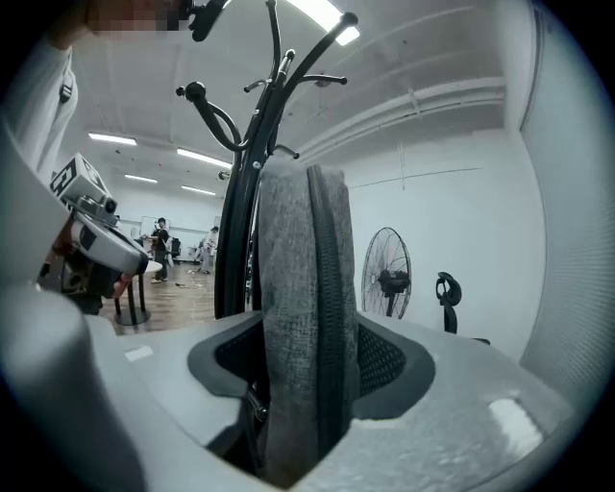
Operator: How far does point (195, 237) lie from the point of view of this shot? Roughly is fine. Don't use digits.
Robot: four hundred fifty-three centimetres
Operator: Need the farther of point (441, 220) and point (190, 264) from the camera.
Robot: point (190, 264)
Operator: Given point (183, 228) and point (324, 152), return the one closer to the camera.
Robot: point (324, 152)
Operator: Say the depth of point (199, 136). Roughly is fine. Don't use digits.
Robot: two hundred four centimetres
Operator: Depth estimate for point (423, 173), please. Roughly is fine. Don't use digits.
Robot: one hundred twenty-five centimetres
